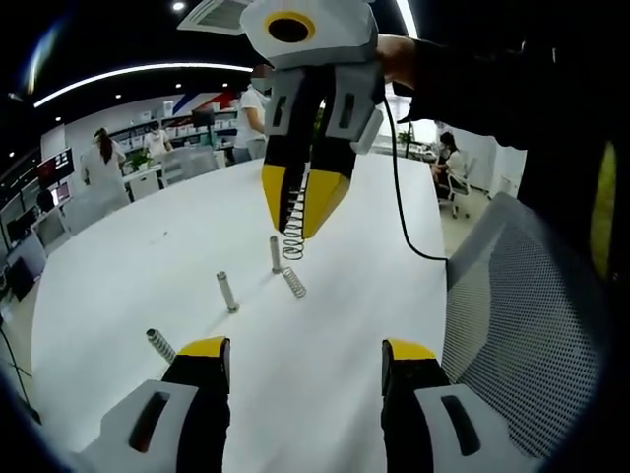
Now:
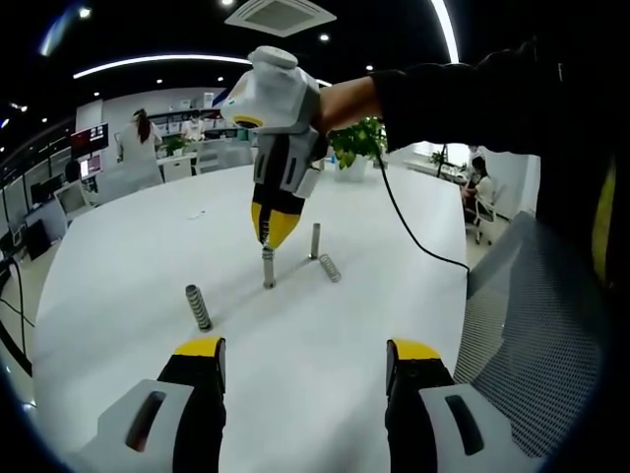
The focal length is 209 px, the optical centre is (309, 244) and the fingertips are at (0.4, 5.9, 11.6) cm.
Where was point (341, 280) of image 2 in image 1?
[307, 293]
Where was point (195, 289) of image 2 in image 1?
[155, 332]
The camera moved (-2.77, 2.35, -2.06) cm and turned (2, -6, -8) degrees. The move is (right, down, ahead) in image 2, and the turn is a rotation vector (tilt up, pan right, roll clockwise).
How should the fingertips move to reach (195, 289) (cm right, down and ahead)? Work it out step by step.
In image 1: (155, 332)
Lens distortion: too large to triangulate
Estimated depth ≈ 17.0 cm
Right of the camera ≈ -10.6 cm
Down from the camera ≈ 4.1 cm
From the fingertips = (right, down, depth) - fingertips = (-10.6, 4.1, 17.0) - (0.4, 5.9, 11.6) = (-11.0, -1.8, 5.4) cm
Would closing now pinch that exact spot? no
